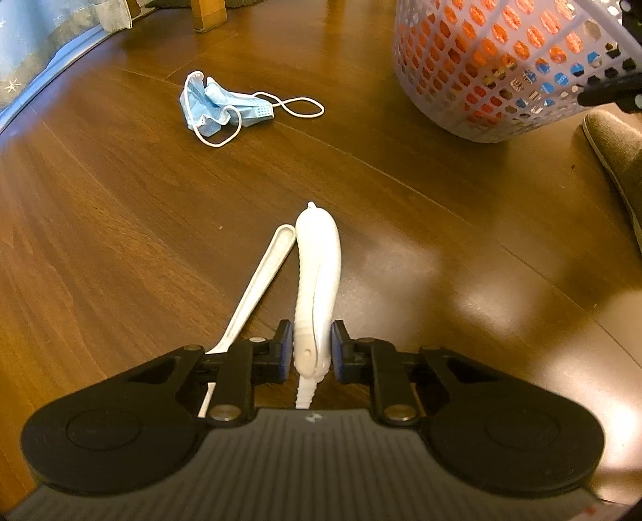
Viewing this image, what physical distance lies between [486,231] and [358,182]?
107 mm

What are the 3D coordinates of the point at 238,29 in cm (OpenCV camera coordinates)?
(-11.3, -34.1, 34.7)

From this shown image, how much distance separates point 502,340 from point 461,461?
0.542ft

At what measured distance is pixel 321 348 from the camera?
14.7 centimetres

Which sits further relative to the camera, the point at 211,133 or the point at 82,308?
the point at 211,133

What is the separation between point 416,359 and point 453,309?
105mm

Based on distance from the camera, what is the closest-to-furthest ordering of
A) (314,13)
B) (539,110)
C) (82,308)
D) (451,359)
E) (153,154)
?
(451,359) < (539,110) < (82,308) < (153,154) < (314,13)

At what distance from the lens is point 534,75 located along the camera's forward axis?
111 millimetres

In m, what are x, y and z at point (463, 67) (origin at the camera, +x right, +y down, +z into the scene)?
(0.097, -0.122, 0.148)

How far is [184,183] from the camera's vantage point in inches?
8.68

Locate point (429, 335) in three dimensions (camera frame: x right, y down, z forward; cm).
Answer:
(7.2, 5.0, 17.3)

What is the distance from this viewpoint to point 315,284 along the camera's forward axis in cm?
16.3

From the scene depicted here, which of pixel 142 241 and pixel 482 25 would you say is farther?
pixel 142 241

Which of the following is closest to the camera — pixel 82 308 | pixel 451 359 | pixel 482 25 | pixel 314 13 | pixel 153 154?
pixel 451 359

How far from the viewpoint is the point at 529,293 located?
18.3cm

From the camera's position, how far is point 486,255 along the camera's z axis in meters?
0.20

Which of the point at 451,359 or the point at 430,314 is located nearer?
the point at 451,359

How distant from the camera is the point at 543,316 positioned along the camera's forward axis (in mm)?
175

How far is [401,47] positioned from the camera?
194mm

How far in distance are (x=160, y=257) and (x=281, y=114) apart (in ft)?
0.54

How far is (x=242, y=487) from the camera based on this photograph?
39mm

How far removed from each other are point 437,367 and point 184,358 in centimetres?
7.7

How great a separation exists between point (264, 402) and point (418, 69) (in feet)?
0.84
